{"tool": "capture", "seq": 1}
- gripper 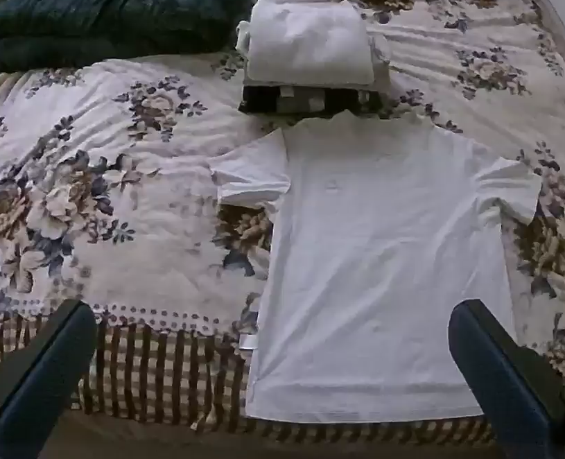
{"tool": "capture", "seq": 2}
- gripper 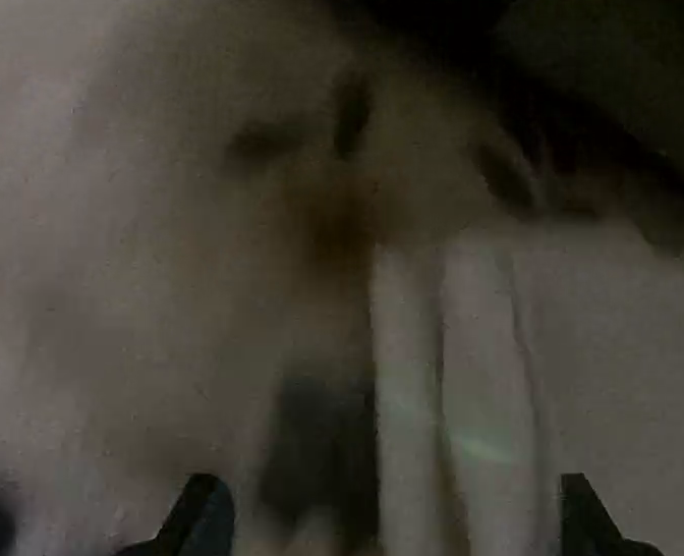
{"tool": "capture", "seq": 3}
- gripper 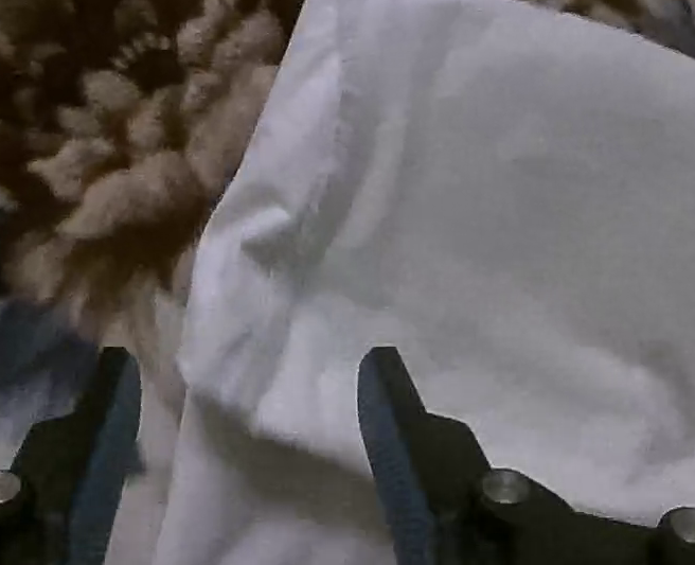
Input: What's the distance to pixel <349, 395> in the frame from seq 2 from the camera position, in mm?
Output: About 143 millimetres from the camera.
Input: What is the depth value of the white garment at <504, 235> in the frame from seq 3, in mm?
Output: That's 197 millimetres.
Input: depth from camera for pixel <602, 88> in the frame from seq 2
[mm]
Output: Somewhere near 164 millimetres.
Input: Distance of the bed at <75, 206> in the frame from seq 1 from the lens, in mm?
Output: Its depth is about 709 millimetres.
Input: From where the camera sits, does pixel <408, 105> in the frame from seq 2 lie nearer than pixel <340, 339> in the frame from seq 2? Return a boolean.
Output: False
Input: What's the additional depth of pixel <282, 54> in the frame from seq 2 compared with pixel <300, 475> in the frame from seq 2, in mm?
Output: Roughly 21 millimetres.
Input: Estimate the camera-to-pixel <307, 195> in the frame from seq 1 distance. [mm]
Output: Maybe 700 millimetres.
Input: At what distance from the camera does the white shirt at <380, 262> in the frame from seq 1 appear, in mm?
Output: I'd say 638 millimetres.
